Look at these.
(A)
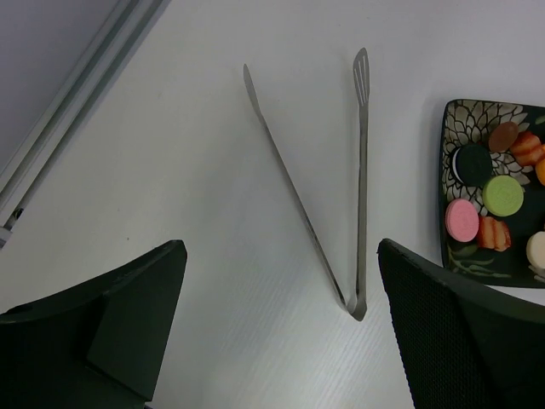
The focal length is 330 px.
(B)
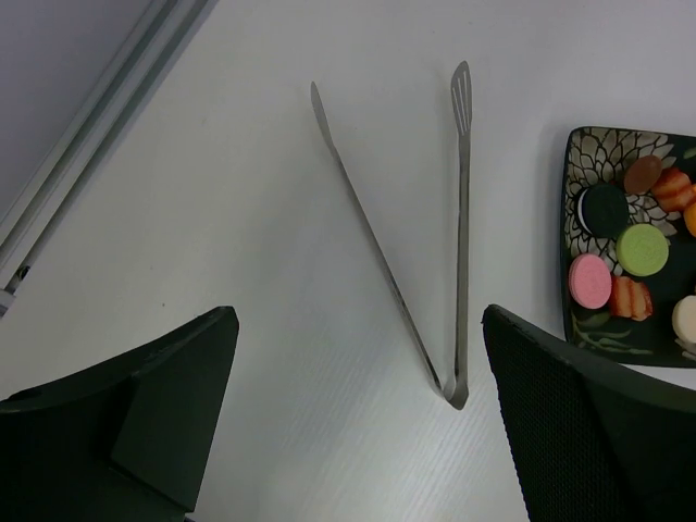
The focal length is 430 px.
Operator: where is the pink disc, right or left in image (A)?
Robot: right
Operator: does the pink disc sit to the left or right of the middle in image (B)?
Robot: right
